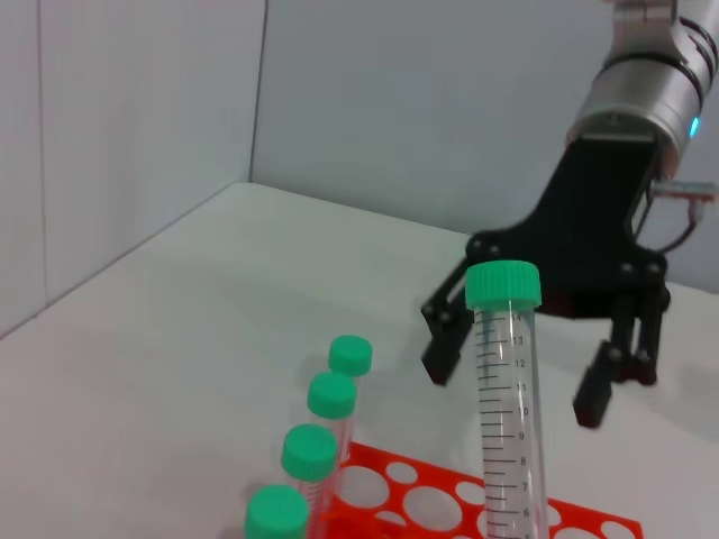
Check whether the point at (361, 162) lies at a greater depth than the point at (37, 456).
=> Yes
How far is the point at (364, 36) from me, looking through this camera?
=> The point at (364, 36) sits about 30.1 inches away.
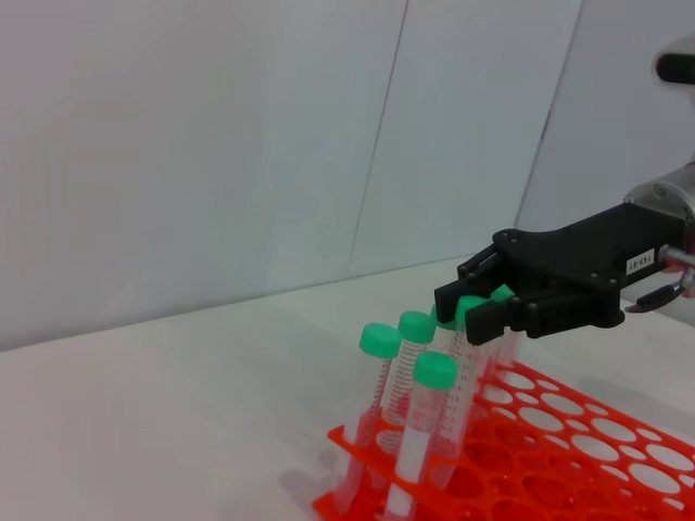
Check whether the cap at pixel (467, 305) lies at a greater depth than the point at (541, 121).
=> No
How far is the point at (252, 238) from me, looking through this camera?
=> The point at (252, 238) sits about 24.8 inches away.
